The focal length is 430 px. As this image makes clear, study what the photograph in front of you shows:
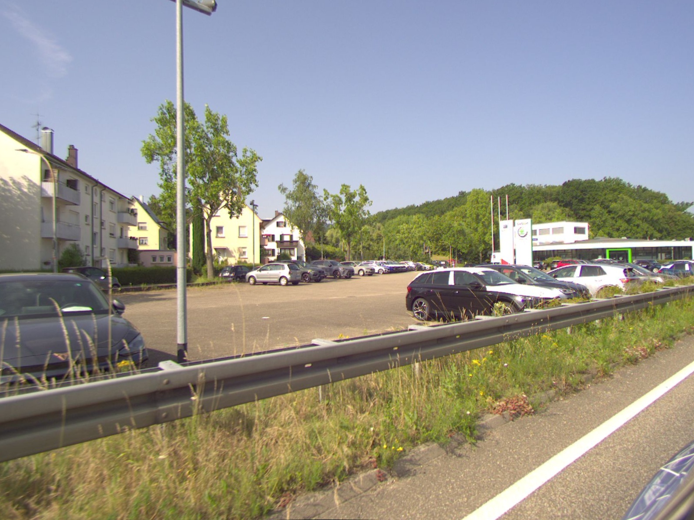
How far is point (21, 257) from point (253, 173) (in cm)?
1756

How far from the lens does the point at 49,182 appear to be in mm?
29507

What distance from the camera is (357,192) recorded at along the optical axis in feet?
186

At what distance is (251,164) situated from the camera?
26978mm

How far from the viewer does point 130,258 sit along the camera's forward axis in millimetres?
50559

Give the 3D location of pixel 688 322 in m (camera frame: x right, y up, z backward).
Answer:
(6.97, -1.23, -9.15)

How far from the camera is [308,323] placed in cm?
1136

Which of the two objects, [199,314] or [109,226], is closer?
[199,314]

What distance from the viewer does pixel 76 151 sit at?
42.2 m

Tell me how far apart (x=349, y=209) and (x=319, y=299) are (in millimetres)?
39585

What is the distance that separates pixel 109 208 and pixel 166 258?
39.3 feet

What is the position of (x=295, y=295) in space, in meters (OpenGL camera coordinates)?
(-2.43, -1.59, -20.14)

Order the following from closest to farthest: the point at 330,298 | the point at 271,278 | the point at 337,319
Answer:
the point at 337,319 < the point at 330,298 < the point at 271,278

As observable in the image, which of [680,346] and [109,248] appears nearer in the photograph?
[680,346]

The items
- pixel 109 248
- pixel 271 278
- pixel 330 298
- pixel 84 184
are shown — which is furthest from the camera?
pixel 109 248

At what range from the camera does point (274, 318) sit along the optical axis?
12.1m

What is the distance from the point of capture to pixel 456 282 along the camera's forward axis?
11930 mm

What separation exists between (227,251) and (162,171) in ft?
95.9

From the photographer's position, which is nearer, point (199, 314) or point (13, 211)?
point (199, 314)

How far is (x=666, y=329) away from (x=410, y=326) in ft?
17.0

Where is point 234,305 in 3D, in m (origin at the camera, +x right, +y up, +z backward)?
(-3.99, -1.56, -15.16)

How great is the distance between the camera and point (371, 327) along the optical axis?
35.6 feet

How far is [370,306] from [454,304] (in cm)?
413
